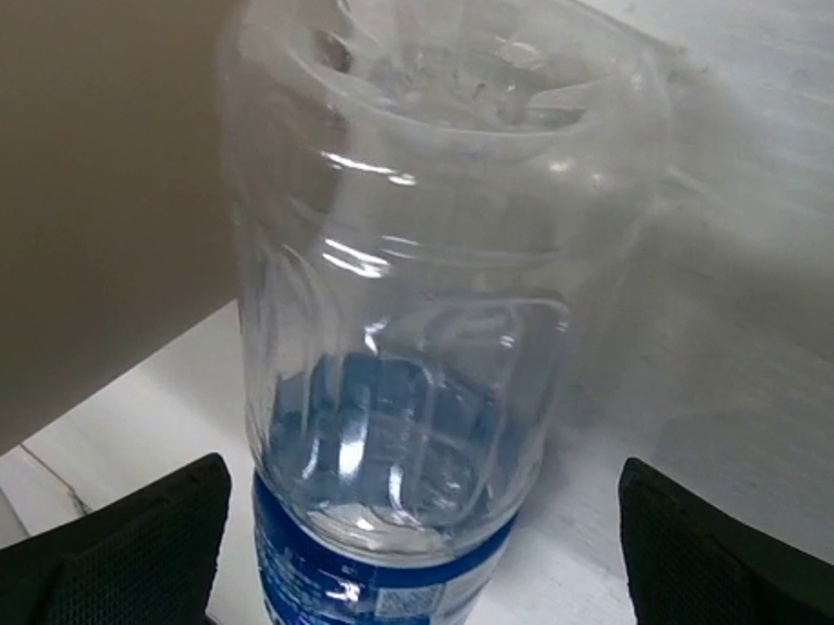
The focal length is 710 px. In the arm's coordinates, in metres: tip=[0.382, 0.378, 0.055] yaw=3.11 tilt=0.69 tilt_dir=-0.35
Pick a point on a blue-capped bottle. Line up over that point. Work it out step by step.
Blue-capped bottle: pixel (446, 142)
Where the gripper would land: (422, 469)
Offset right in the image ~ -0.015 m, ignoring height (the point only appears right of the landing spot because of the viewpoint)
Offset up in the image ~ 0.059 m
Image right, in the arm's axes = (cos(yaw), sin(yaw)) = (cos(3.11), sin(3.11)) = (-1.000, 0.032)
Image up, in the arm's axes = (-sin(yaw), cos(yaw)) = (-0.032, -1.000)
Move = offset right * image right + offset up * image up = -0.015 * (-1.000, 0.032) + 0.059 * (-0.032, -1.000) = (0.013, -0.059) m
Target = tip + move = (0.382, 0.378) + (0.013, -0.059) = (0.395, 0.319) m
Length of the move = sqrt(0.013**2 + (-0.059)**2) = 0.060 m
Already lined up (within 0.02 m)? 0.060 >= 0.02, so no
